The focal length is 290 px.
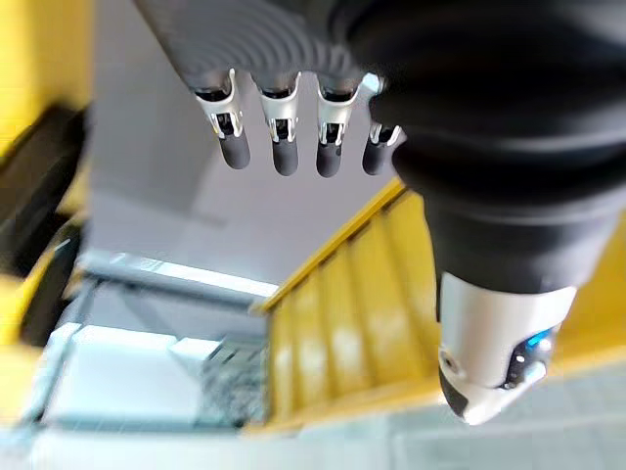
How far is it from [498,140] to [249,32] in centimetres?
5.7

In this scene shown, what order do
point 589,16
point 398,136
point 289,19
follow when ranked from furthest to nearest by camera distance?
point 398,136 > point 289,19 > point 589,16

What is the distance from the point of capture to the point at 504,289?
61 millimetres

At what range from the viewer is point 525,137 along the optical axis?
1.75 inches

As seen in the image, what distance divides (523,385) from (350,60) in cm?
8.8

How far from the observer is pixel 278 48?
0.069 m

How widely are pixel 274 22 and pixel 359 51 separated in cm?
2.0

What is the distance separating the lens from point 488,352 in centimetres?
7.2

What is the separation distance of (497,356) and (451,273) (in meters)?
0.024

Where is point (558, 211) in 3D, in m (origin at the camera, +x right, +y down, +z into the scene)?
(0.039, -0.006, 0.049)

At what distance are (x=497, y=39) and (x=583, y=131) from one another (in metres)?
0.018

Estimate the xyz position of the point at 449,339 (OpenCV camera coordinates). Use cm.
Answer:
(3.4, 2.5, 7.8)

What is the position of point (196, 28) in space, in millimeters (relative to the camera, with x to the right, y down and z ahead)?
(-28, -48, 66)

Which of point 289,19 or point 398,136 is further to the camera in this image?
point 398,136

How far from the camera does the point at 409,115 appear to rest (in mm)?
55

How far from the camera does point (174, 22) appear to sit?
0.209ft

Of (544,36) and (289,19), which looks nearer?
(544,36)

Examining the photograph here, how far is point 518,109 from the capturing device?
0.142 feet

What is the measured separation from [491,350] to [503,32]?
6.4 cm

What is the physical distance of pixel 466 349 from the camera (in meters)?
0.075

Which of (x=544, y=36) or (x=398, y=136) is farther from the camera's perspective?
(x=398, y=136)

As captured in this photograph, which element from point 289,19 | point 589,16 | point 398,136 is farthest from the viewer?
point 398,136

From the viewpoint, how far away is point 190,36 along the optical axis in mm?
69
